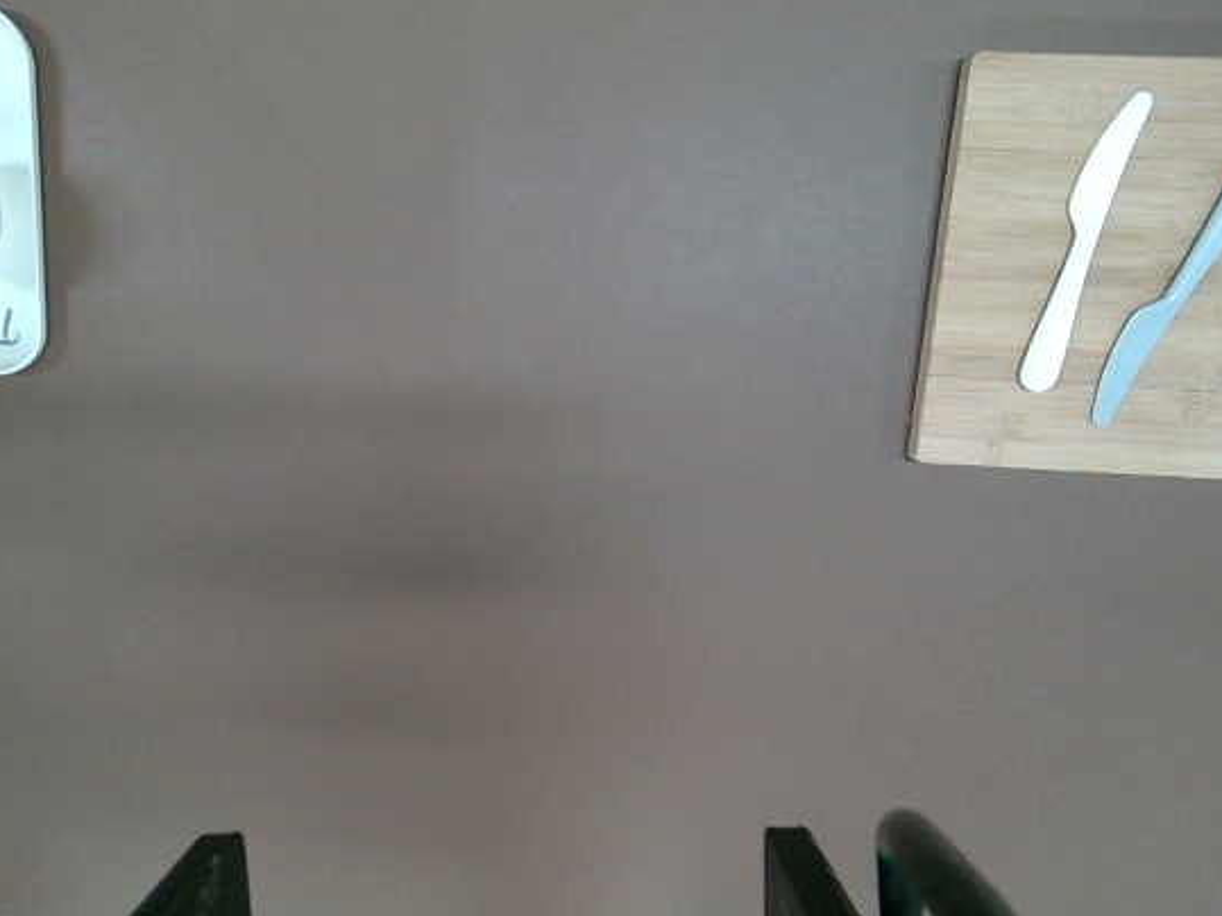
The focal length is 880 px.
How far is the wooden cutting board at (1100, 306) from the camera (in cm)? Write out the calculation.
Actual size ≈ 24.0 cm
Edges: (1096, 470), (1108, 58)
Size in pixels = √((1108 − 1096)² + (470 − 58)²) = 412 px
Depth = focal length × actual size / size in pixels = 880 × 24.0 / 412 = 51.3 cm
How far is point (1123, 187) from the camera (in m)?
0.509
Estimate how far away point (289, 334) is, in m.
0.563
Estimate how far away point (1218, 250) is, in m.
0.512
